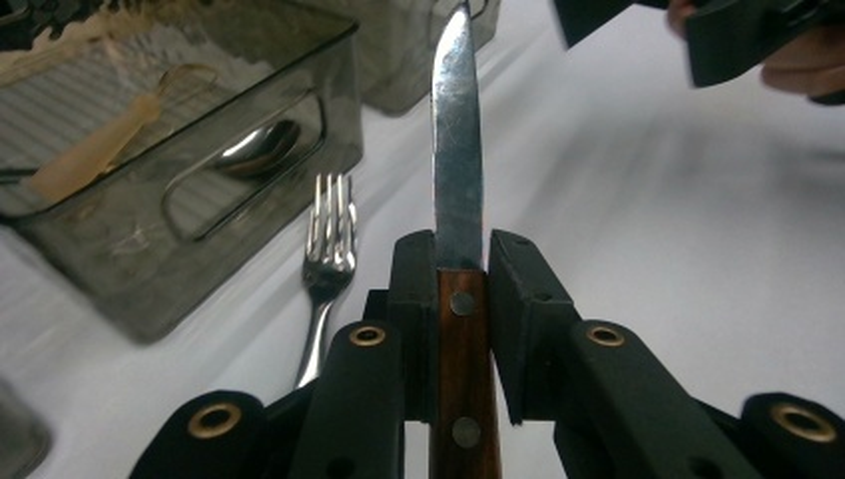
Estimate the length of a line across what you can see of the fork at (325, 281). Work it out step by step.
True size ≈ 2.0 cm
Endpoints: (304, 280), (348, 283)
Apparent size = sqrt((348 - 304)^2 + (283 - 280)^2) = 44 px
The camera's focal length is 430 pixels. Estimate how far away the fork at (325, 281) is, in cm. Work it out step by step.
Depth = focal length * true size / apparent size = 430 * 2.0 / 44 = 19.5 cm
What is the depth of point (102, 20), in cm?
32.3
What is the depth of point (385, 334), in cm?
6.6
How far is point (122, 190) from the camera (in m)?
0.132
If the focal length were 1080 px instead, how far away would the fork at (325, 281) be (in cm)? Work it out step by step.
Depth = focal length * true size / apparent size = 1080 * 2.0 / 44 = 49.1 cm
